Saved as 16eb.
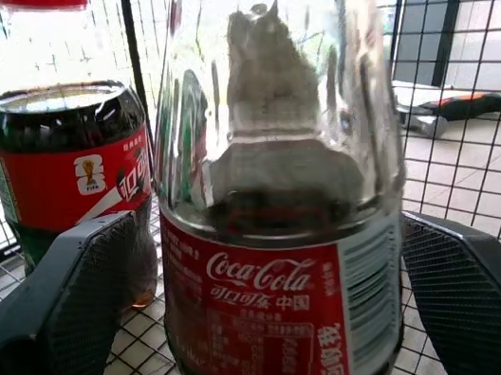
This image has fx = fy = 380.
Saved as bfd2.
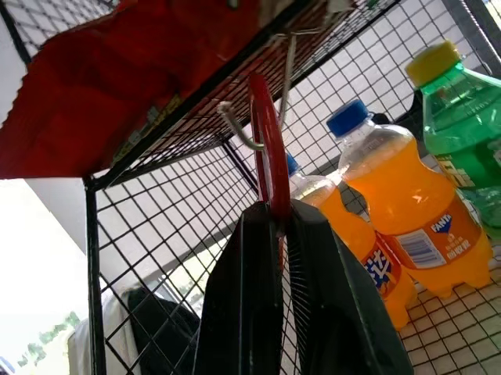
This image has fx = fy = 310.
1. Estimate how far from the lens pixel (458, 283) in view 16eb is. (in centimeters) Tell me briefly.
Depth: 7.3 cm.
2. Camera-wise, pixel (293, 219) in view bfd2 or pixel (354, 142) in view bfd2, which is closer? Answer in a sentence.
I'd say pixel (293, 219) in view bfd2.
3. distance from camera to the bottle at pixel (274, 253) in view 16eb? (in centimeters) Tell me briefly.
Estimated at 6.1 cm.
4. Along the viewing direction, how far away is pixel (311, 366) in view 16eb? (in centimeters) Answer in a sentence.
The depth is 6.4 cm.
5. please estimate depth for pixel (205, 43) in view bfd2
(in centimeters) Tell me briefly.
Somewhere near 9.0 cm.
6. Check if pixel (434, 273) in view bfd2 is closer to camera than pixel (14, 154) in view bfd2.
No
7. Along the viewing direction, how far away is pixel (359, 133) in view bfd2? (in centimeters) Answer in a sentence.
It's about 21.9 cm away.
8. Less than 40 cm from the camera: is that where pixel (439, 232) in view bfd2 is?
Yes
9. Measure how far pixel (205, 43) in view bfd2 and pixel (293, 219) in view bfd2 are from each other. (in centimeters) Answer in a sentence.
The distance is about 5.7 cm.
